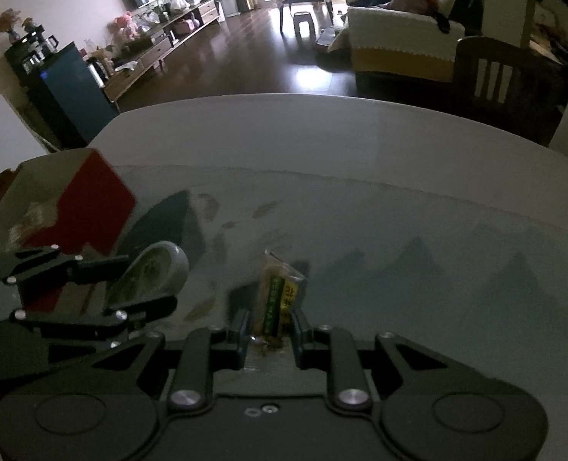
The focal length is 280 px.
Operator: Say the depth of pixel column 447, row 124.
Robot: 30.0 cm
Operator: Verify: pixel column 243, row 53 has smaller depth from the camera than pixel column 197, row 255. (Y/N)
Robot: N
Operator: Please tell me the depth of pixel column 388, row 152 as seen from the camera.
Robot: 28.8 cm
Operator: Camera-to-pixel column 220, row 207 range?
Robot: 29.2 cm
Operator: For pixel column 152, row 75 and pixel column 68, row 220, how much farther from the camera is the first?
Robot: 206.7 cm
Operator: What's the distance between pixel column 197, row 255 and pixel column 220, row 207?
Robot: 6.0 cm
